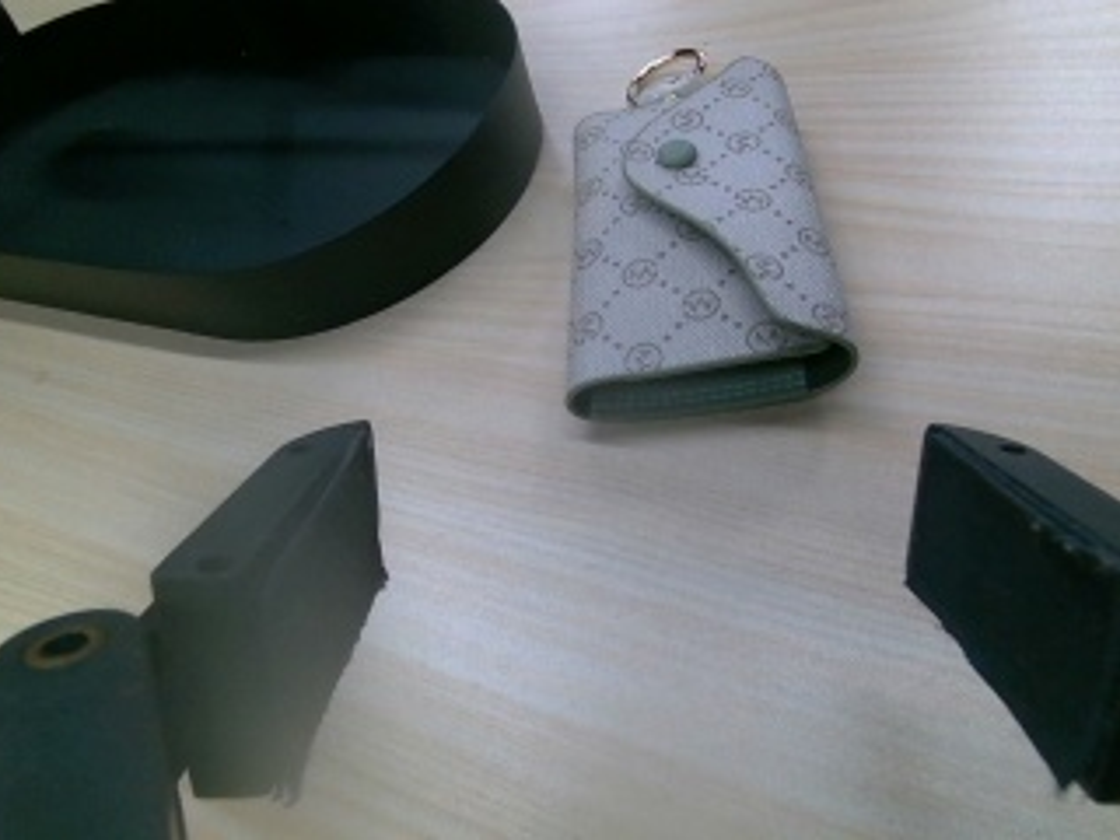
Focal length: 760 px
Could you tell me the width of the grey patterned key pouch at <708, 295> in cm? Number only.
6.0
What depth would a depth sensor at the camera report for the grey patterned key pouch at <708, 295> in cm? Number only.
17.4
